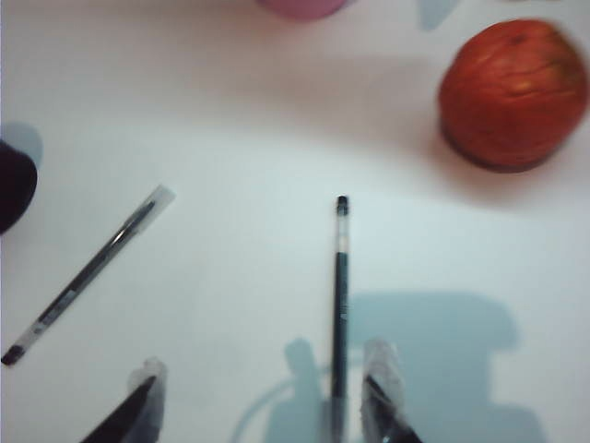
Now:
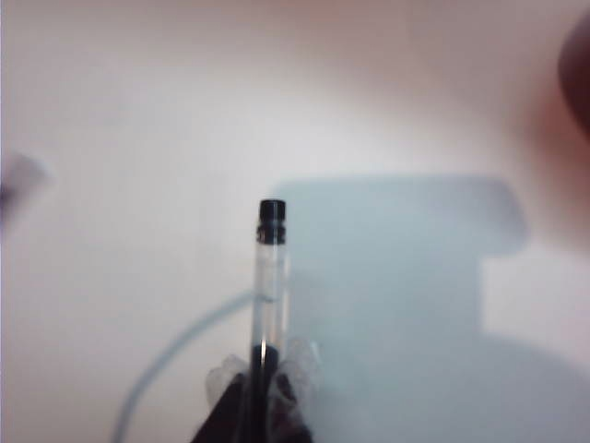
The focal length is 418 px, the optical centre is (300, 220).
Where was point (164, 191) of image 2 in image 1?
[238, 199]
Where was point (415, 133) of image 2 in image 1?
[366, 158]
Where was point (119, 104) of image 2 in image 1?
[212, 159]
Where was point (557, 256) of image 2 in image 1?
[440, 209]
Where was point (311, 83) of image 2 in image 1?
[312, 140]
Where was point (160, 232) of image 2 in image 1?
[237, 220]
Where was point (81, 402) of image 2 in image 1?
[196, 313]
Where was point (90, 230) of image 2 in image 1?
[198, 223]
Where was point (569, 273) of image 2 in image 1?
[447, 216]
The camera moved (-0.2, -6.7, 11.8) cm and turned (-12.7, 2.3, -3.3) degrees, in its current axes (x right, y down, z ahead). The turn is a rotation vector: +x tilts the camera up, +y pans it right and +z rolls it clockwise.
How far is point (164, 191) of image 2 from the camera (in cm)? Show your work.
Same point in image 1: (238, 199)
Lens distortion: small
With the camera's turn undone = (238, 199) rotated by (12.7, -2.3, 3.3) degrees = (222, 99)
Disparity in y = 99 − 191 = -92 px
Pixels from centre = 99 − 220 = -121 px
Depth = (focal length × move down − pixels from centre × move ahead) / disparity = (418 × (-6.7) − (-121) × 11.8) / (-92) = (-2800.6 − (-1427.8)) / (-92) = -1372.8 / (-92) = 14.9 cm
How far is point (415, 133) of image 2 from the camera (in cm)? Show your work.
Same point in image 1: (366, 158)
Lens distortion: small
With the camera's turn undone = (366, 158) rotated by (12.7, -2.3, 3.3) degrees = (359, 63)
Disparity in y = 63 − 133 = -70 px
Pixels from centre = 63 − 220 = -157 px
Depth = (focal length × move down − pixels from centre × move ahead) / disparity = (418 × (-6.7) − (-157) × 11.8) / (-70) = (-2800.6 − (-1852.6)) / (-70) = -948 / (-70) = 13.5 cm
